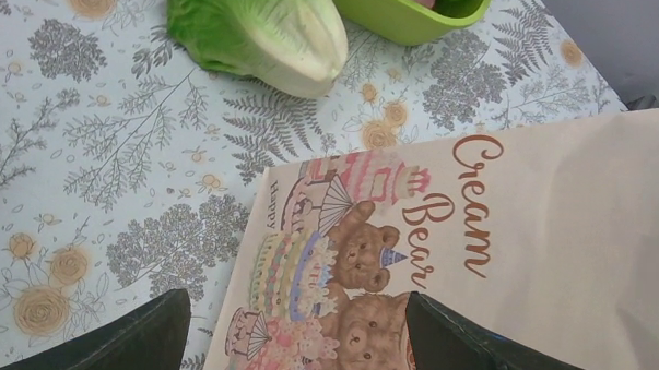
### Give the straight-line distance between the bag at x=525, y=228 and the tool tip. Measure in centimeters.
10 cm.

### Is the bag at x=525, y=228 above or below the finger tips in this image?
Above.

